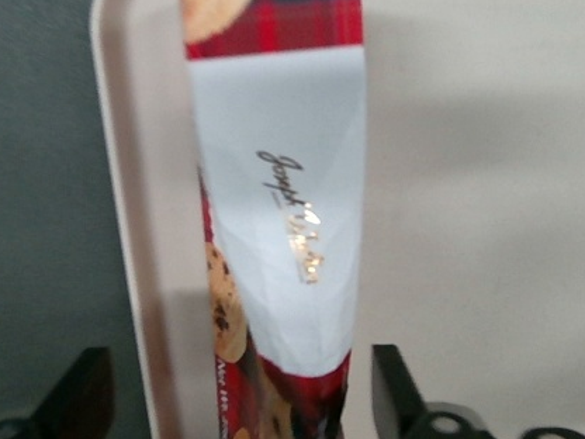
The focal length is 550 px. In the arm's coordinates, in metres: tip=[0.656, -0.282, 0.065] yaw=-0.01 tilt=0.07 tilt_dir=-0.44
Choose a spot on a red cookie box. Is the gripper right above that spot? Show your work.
Red cookie box: at (280, 203)
Going straight down, the gripper lands at: (236, 322)
Error right in the picture ≈ 0.011 m
Error up in the picture ≈ 0.056 m
Picture right, in the arm's axes = (cos(yaw), sin(yaw)) = (cos(-0.01), sin(-0.01)) = (1.000, -0.010)
Picture up, in the arm's axes = (-sin(yaw), cos(yaw)) = (0.010, 1.000)
Move = error right · picture right + error up · picture up = 0.011 · (1.000, -0.010) + 0.056 · (0.010, 1.000) = (0.012, 0.056) m
Goal = tip + move = (0.656, -0.282) + (0.012, 0.056) = (0.668, -0.226) m
Length of the move = √(0.012² + 0.056²) = 0.057 m
Lined up (within 0.02 m)? 0.057 ≥ 0.02, so no
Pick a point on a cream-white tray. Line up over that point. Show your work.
Cream-white tray: at (526, 118)
Going straight down, the gripper lands at: (236, 322)
Error right in the picture ≈ 0.115 m
Error up in the picture ≈ 0.065 m
Picture right, in the arm's axes = (cos(yaw), sin(yaw)) = (cos(-0.01), sin(-0.01)) = (1.000, -0.010)
Picture up, in the arm's axes = (-sin(yaw), cos(yaw)) = (0.010, 1.000)
Move = error right · picture right + error up · picture up = 0.115 · (1.000, -0.010) + 0.065 · (0.010, 1.000) = (0.116, 0.064) m
Goal = tip + move = (0.656, -0.282) + (0.116, 0.064) = (0.772, -0.218) m
Length of the move = √(0.116² + 0.064²) = 0.132 m
Lined up to begin with (within 0.02 m)? 0.132 ≥ 0.02, so no
